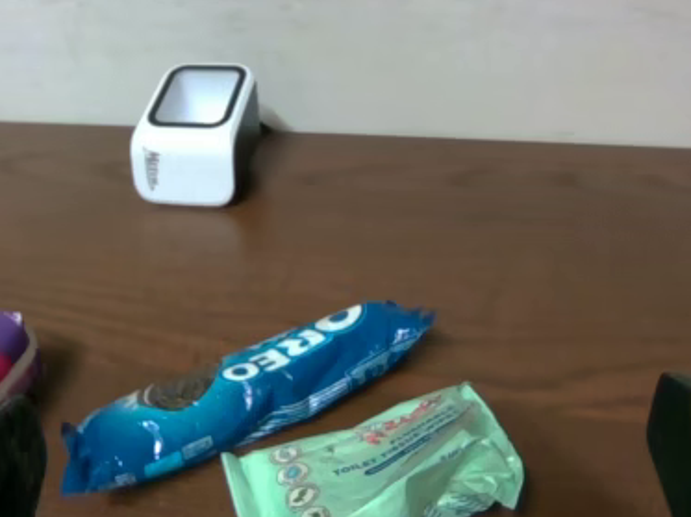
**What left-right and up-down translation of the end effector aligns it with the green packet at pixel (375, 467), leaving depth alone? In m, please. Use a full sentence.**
To face the green packet at pixel (375, 467) head-on, the hand should translate 0.017 m to the right and 0.121 m down.

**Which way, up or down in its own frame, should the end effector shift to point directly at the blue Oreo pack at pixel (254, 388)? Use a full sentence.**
To aim directly at the blue Oreo pack at pixel (254, 388), the end effector must shift, in its own frame, down.

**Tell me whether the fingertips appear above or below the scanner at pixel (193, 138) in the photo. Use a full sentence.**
The fingertips appear below the scanner at pixel (193, 138) in the photo.

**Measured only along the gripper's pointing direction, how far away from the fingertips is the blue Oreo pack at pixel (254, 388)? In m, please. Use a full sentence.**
Only counting the approach direction, the blue Oreo pack at pixel (254, 388) is forward of the fingertip plane by 0.155 m.

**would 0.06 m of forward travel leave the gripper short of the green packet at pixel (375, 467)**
Yes.

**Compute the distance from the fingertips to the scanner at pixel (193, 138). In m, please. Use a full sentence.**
Measured from the fingertips, the scanner at pixel (193, 138) is 0.409 m away.

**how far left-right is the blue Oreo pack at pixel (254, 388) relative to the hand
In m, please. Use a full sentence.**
The sideways correction needed to align the end effector with the blue Oreo pack at pixel (254, 388) is 0.038 m to the left.

